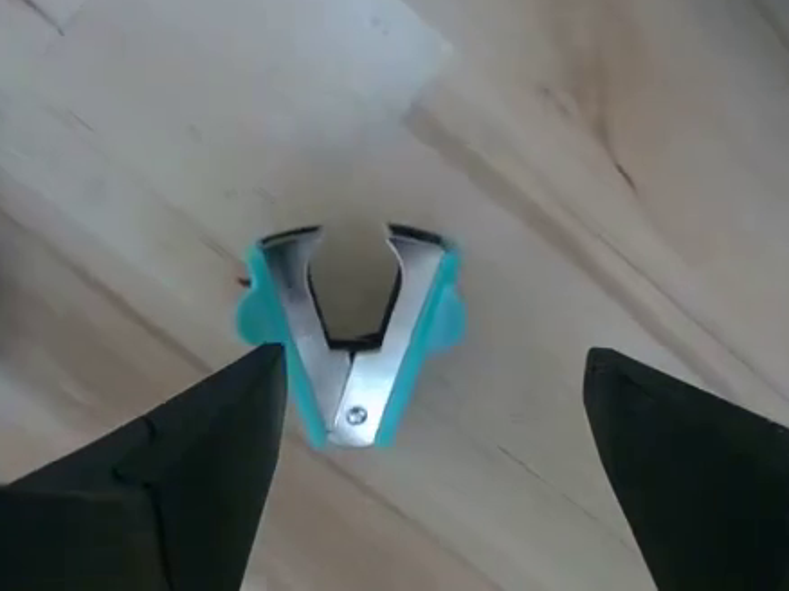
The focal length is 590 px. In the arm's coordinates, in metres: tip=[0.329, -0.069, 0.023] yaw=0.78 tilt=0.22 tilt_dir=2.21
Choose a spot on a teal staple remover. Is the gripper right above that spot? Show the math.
Teal staple remover: pixel (370, 382)
Going straight down, the gripper lands at: (430, 343)
Error right in the picture ≈ -0.012 m
Error up in the picture ≈ -0.011 m
Picture right, in the arm's axes = (cos(yaw), sin(yaw)) = (cos(0.78), sin(0.78)) = (0.711, 0.703)
Picture up, in the arm's axes = (-sin(yaw), cos(yaw)) = (-0.703, 0.711)
Move = error right × picture right + error up × picture up = -0.012 × (0.711, 0.703) + (-0.011) × (-0.703, 0.711) = (-0.001, -0.016) m
Goal = tip + move = (0.329, -0.069) + (-0.001, -0.016) = (0.328, -0.085) m
Length of the move = √((-0.001)² + (-0.016)²) = 0.016 m
Lined up (within 0.02 m)? 0.016 < 0.02, so yes
